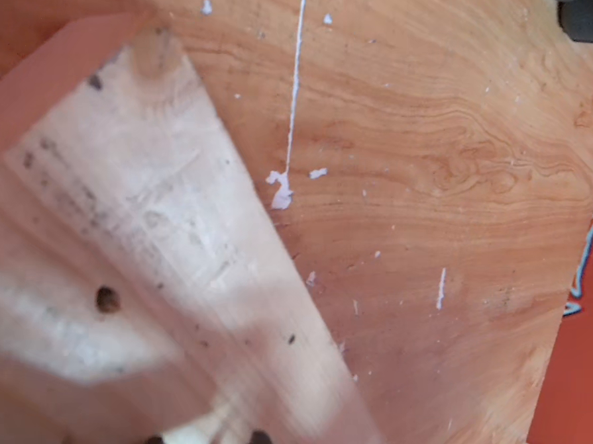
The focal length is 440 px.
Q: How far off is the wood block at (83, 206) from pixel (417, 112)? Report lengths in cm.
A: 19.0 centimetres
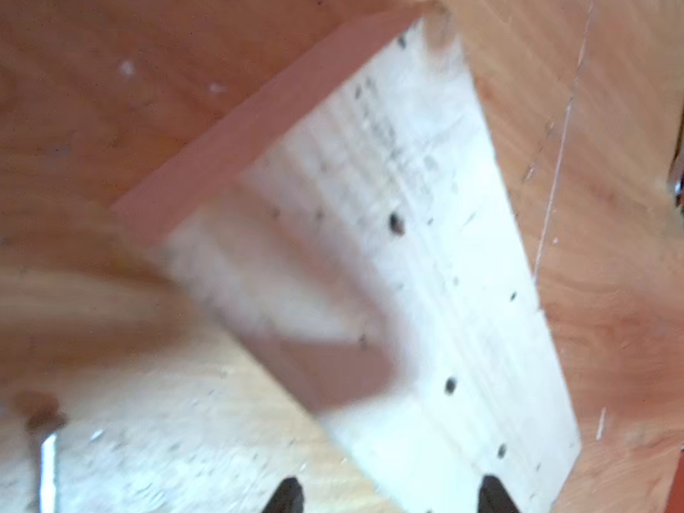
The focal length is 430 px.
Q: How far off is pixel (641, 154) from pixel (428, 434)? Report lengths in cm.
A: 26.9 centimetres
